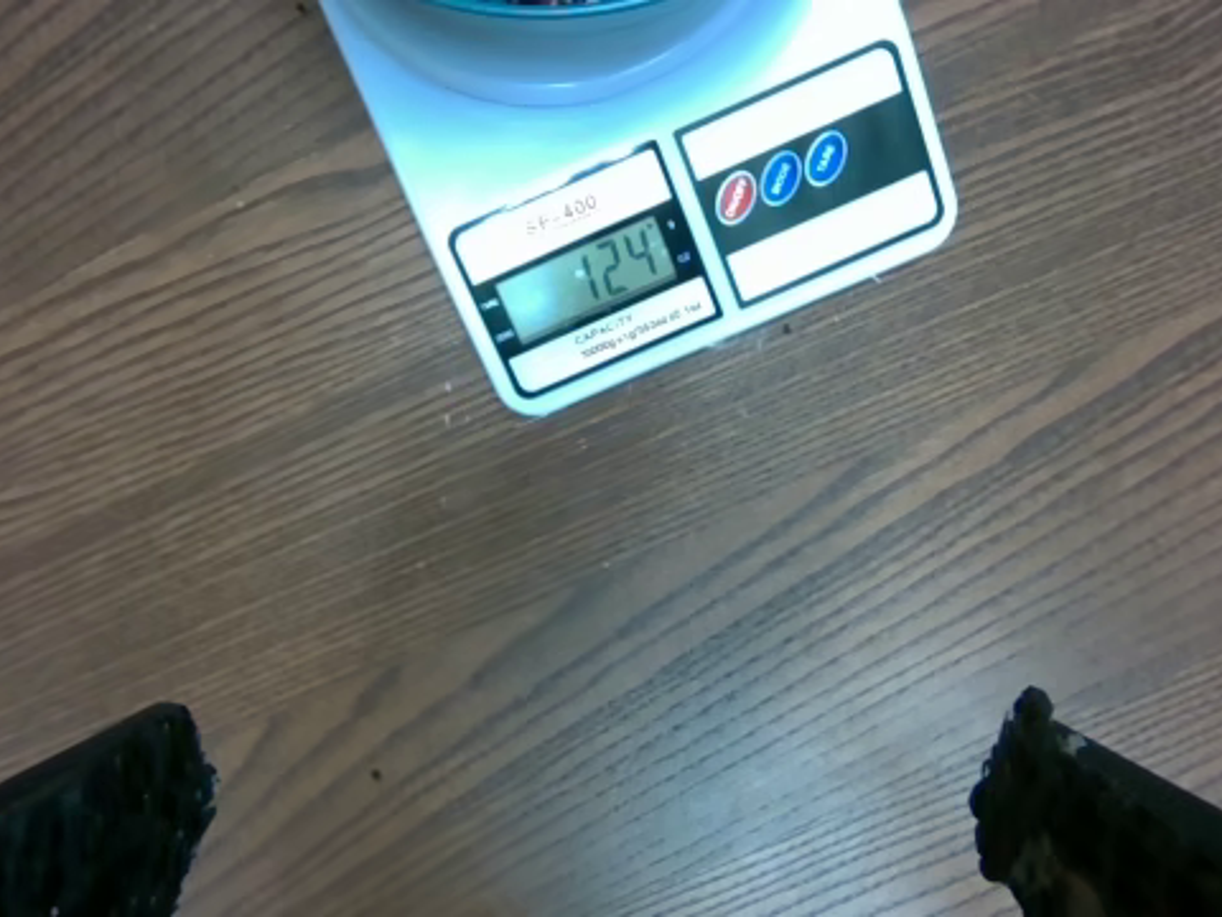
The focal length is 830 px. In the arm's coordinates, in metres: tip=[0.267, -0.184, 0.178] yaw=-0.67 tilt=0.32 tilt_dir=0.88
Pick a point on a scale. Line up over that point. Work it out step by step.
Scale: pixel (668, 154)
Going straight down, the gripper lands at: (606, 484)
Offset right in the image ≈ 0.018 m
Offset up in the image ≈ 0.103 m
Image right, in the arm's axes = (cos(yaw), sin(yaw)) = (cos(-0.67), sin(-0.67)) = (0.784, -0.621)
Image up, in the arm's axes = (-sin(yaw), cos(yaw)) = (0.621, 0.784)
Move = offset right × image right + offset up × image up = 0.018 × (0.784, -0.621) + 0.103 × (0.621, 0.784) = (0.078, 0.070) m
New position = tip + move = (0.267, -0.184) + (0.078, 0.070) = (0.345, -0.114) m
Length of the move = √(0.078² + 0.070²) = 0.105 m
Lined up before the move (within 0.02 m)? 0.105 ≥ 0.02, so no
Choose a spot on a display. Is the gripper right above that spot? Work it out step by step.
Display: pixel (617, 266)
Going straight down, the gripper lands at: (606, 484)
Offset right in the image ≈ 0.003 m
Offset up in the image ≈ 0.071 m
Image right, in the arm's axes = (cos(yaw), sin(yaw)) = (cos(-0.67), sin(-0.67)) = (0.784, -0.621)
Image up, in the arm's axes = (-sin(yaw), cos(yaw)) = (0.621, 0.784)
Move = offset right × image right + offset up × image up = 0.003 × (0.784, -0.621) + 0.071 × (0.621, 0.784) = (0.046, 0.054) m
New position = tip + move = (0.267, -0.184) + (0.046, 0.054) = (0.313, -0.130) m
Length of the move = √(0.046² + 0.054²) = 0.071 m
Lined up (within 0.02 m)? 0.071 ≥ 0.02, so no
